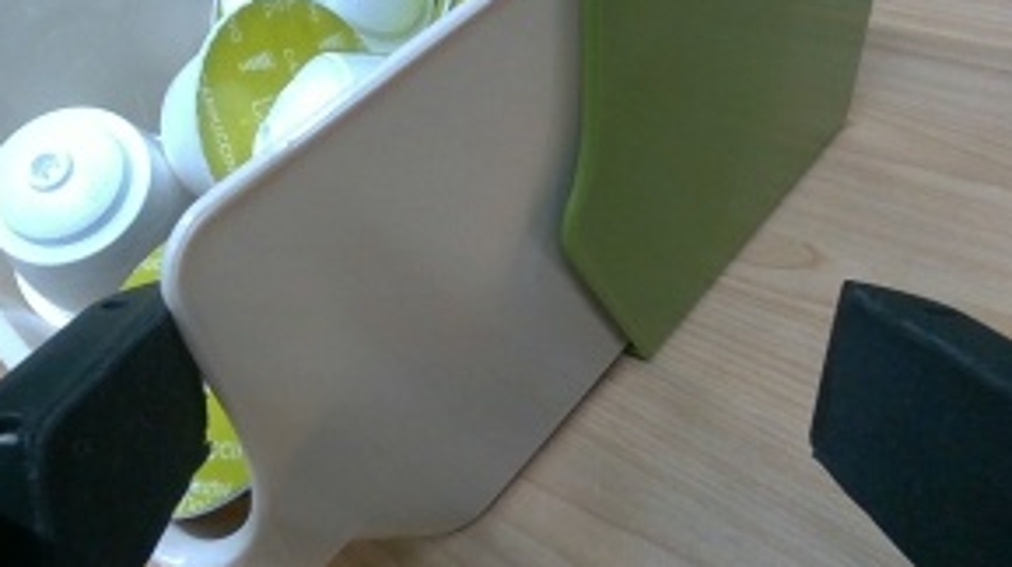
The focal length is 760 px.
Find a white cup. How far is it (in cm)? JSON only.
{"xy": [85, 201], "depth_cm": 15.6}
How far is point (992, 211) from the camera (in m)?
0.207
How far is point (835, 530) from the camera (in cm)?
15.6
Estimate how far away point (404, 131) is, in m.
0.090
